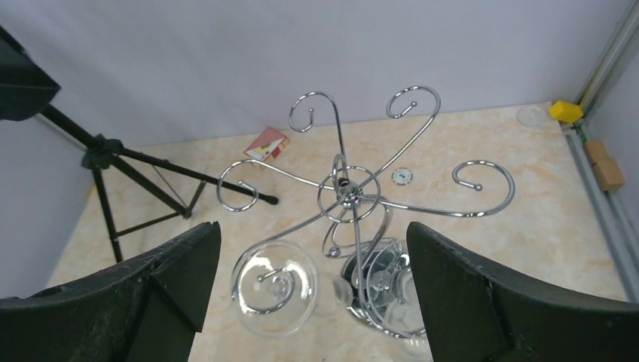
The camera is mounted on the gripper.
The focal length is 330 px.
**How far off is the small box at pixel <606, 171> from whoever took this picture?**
Roughly 57.9 centimeters.

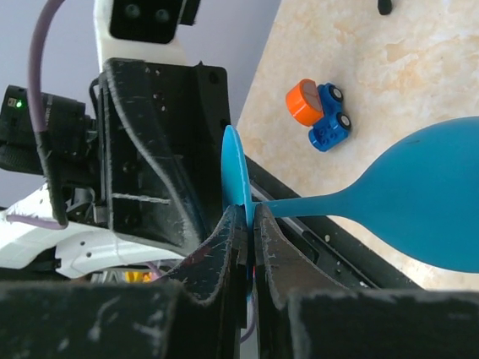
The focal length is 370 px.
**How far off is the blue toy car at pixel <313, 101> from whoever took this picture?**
Roughly 50.9 centimeters.

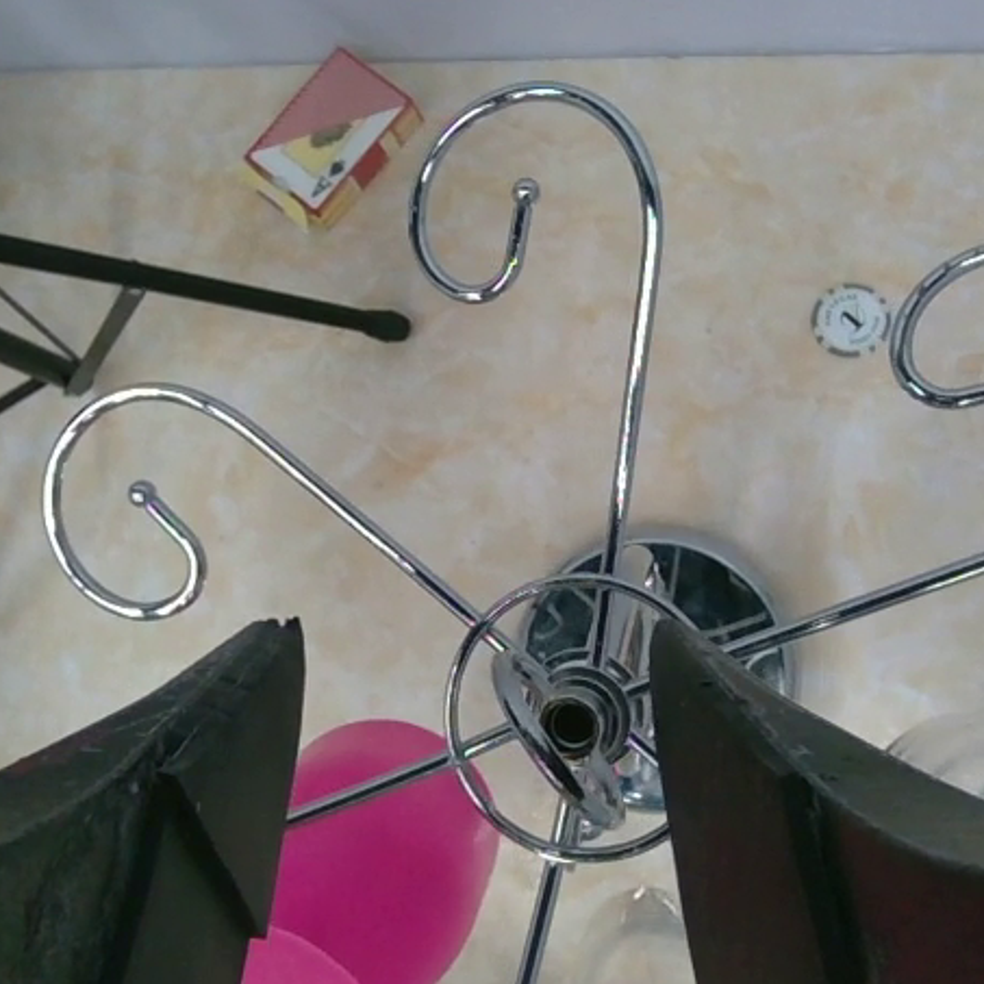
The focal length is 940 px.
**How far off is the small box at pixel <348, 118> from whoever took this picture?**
Roughly 55.7 centimeters.

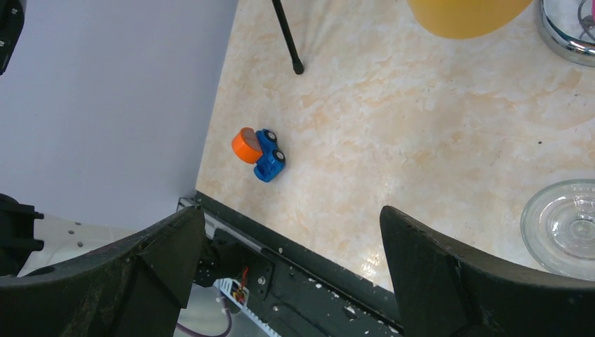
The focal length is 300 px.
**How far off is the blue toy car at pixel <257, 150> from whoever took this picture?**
Roughly 53.4 centimeters.

